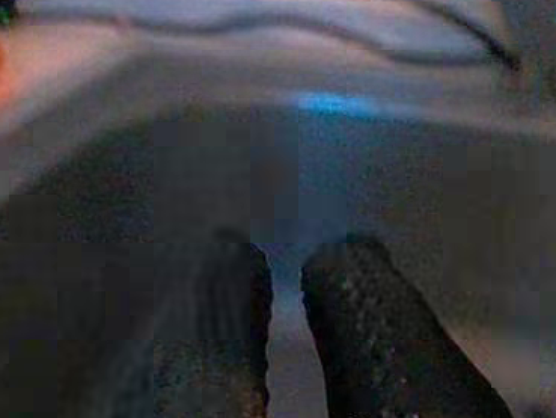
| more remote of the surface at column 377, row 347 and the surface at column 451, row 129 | The surface at column 451, row 129 |
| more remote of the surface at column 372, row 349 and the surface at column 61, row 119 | The surface at column 61, row 119 |
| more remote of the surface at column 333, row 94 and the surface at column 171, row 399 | The surface at column 333, row 94 |
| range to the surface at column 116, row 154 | 320 millimeters |
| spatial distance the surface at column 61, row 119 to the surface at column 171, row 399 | 284 millimeters |
